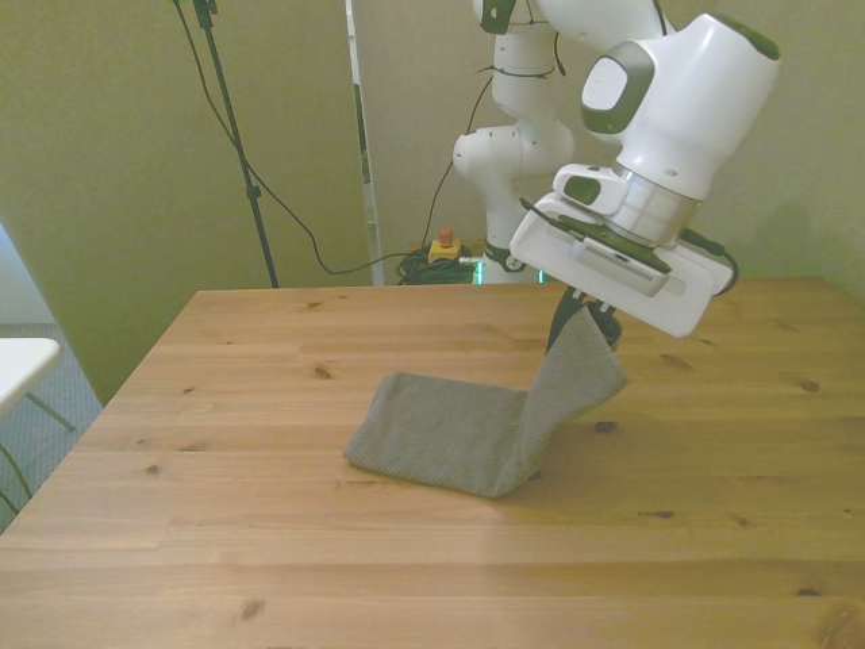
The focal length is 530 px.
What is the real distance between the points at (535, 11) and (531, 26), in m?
0.03
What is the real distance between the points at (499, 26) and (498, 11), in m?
0.03
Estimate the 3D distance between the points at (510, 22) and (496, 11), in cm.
2.8
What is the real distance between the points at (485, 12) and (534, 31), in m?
0.09
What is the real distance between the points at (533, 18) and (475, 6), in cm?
8.9
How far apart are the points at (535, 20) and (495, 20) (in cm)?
6.1
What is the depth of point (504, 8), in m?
0.77
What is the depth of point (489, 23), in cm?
80.0
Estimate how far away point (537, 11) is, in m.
0.78
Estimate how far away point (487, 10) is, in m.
0.78
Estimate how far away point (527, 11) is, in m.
0.78
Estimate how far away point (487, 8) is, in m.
0.78
